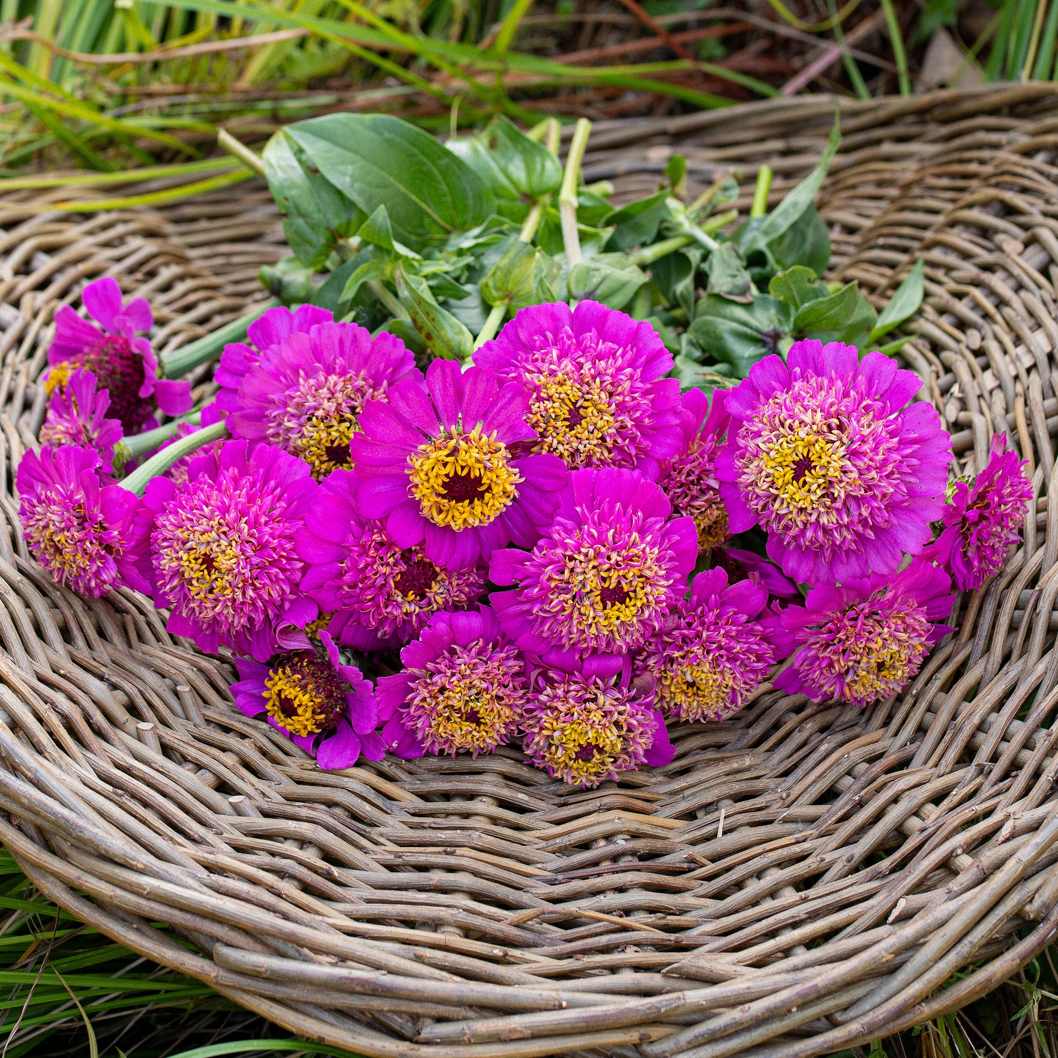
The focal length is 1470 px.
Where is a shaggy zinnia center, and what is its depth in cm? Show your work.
Position in the image: (820, 464)
Opposite edges: (780, 392), (860, 534)
Apparent span = √((860 - 780)² + (534 - 392)²) = 163 px
Real span ≈ 5.1 cm
Distance from the camera = focal length × real span / apparent span = 1470 × 5.1 / 163 = 46.0 cm
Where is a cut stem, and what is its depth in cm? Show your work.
Position in the image: (571, 190)
Opposite edges: (569, 263), (578, 118)
Apparent span = √((578 - 569)² + (263 - 118)²) = 145 px
Real span ≈ 5.7 cm
Distance from the camera = focal length × real span / apparent span = 1470 × 5.7 / 145 = 57.8 cm
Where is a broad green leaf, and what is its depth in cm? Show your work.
Position in the image: (395, 173)
Opposite edges: (288, 125), (482, 220)
Apparent span = √((482 - 288)² + (220 - 125)²) = 216 px
Real span ≈ 8.4 cm
Distance from the camera = focal length × real span / apparent span = 1470 × 8.4 / 216 = 57.2 cm
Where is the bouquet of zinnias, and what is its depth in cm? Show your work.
Position in the image: (513, 531)
Opposite edges: (24, 494), (1002, 561)
Apparent span = √((1002 - 24)² + (561 - 494)²) = 980 px
Real span ≈ 31.8 cm
Distance from the camera = focal length × real span / apparent span = 1470 × 31.8 / 980 = 47.7 cm
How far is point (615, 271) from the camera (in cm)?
53.6
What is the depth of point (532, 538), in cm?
47.1
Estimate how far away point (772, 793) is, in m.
0.496
